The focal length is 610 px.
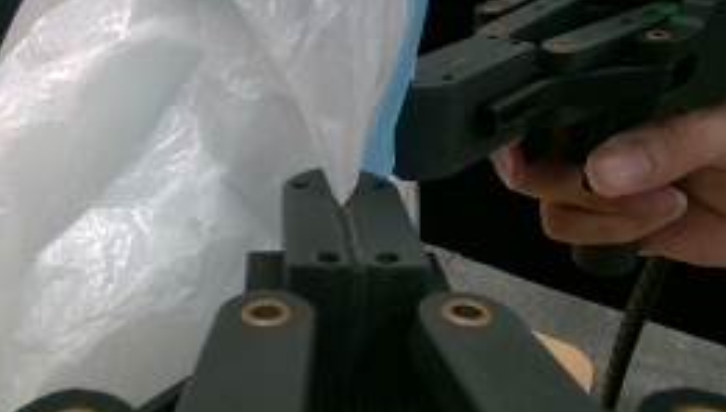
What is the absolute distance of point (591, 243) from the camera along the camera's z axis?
9.19 inches

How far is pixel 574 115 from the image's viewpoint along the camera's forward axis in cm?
16.5

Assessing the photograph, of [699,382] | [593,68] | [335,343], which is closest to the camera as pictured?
[335,343]

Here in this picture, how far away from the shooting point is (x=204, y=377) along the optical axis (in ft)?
0.205

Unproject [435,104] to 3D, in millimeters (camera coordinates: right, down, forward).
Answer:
(17, -24, 147)

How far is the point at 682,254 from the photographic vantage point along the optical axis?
0.802ft

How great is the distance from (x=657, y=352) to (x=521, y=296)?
0.369 m

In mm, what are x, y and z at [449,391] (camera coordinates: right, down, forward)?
(10, 21, 68)

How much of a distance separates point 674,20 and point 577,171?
2.35 inches

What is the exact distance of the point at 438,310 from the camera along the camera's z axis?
79mm

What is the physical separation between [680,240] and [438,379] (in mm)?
199

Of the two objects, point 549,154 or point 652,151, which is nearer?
point 652,151

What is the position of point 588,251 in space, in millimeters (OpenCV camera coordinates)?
(84, 18, 238)

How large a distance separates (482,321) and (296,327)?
24 mm

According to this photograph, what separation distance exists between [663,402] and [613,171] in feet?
0.408

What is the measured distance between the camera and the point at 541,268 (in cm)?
142.8

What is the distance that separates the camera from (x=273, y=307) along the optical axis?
7.7cm

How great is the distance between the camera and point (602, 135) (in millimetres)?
196

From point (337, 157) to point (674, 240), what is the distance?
0.177 m

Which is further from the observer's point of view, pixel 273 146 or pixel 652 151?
pixel 652 151

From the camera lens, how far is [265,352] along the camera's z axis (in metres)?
0.067

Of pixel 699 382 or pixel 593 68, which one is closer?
pixel 593 68

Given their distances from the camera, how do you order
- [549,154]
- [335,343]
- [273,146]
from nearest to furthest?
1. [335,343]
2. [273,146]
3. [549,154]
